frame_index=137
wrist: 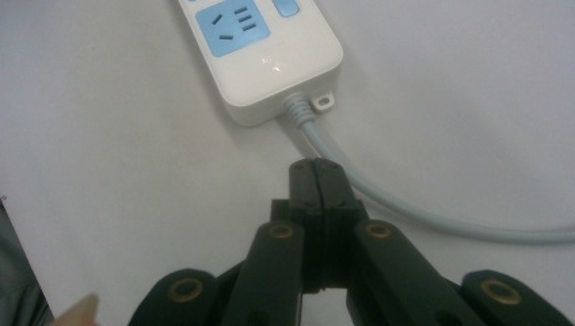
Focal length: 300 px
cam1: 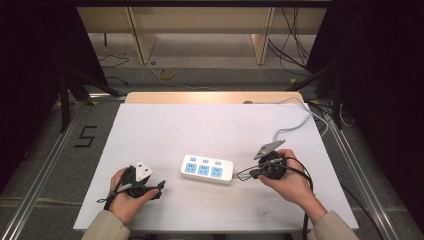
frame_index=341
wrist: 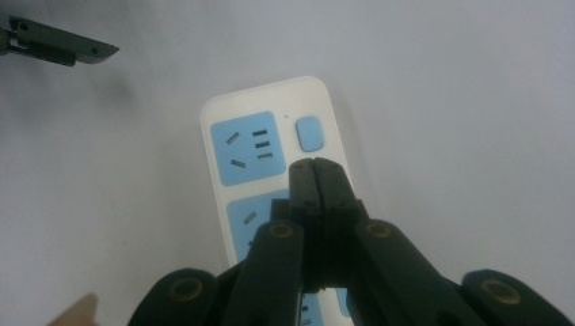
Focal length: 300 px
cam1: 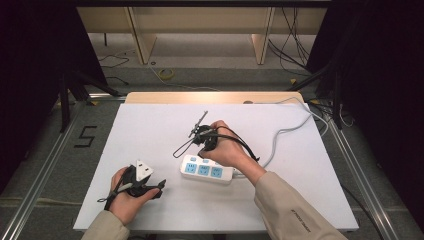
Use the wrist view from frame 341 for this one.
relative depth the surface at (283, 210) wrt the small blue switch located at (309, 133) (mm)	-65
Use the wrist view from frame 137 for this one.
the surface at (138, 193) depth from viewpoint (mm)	168
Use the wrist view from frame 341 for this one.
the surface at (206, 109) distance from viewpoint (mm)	157
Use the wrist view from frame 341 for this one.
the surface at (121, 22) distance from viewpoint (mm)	193
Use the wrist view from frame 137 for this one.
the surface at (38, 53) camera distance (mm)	195
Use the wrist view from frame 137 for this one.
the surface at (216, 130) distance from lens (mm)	177
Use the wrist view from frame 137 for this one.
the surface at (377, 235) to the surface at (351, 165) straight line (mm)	101
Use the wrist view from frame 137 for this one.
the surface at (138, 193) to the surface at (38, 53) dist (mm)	124
